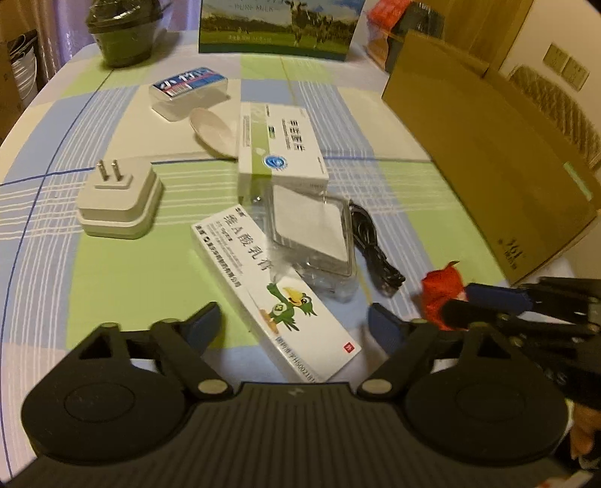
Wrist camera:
How much distance lies between the spot at x=124, y=252 and the spot at x=455, y=218, point to point? Measure in millimetres. A rough figure will do. Reply in plain English.
=> Somewhere around 321 millimeters.
What distance separates the spot at x=514, y=282 from the spot at x=118, y=220? Measure in millimetres. A rough figure will do. Reply in plain English.
=> Close to 370 millimeters.
What depth would a depth sensor at the camera report for the spot at x=124, y=252? Measure in millimetres. A rough figure will do. Reply in plain English.
=> The spot at x=124, y=252 sits about 182 millimeters away.
Estimate the camera's range to the spot at x=118, y=220. Measure in millimetres. A rough figure will do. Reply in plain English.
=> I'd say 176 millimeters.
The spot at x=277, y=317: less than 67 millimeters from camera? True or false?
=> False.
How far off is the spot at x=487, y=180 from whoever took this picture? Measure in millimetres. A rough figure will do. Reply in plain English.
=> I'd estimate 247 millimeters.
How far is the spot at x=455, y=218 from me, looking through this camera? Measure in millimetres. A rough figure will do. Reply in plain English.
=> Its depth is about 276 millimeters.
So how far is the spot at x=197, y=410 from the spot at x=487, y=180? Measure in millimetres. A rough figure will do. Reply in plain English.
=> approx 319 millimeters
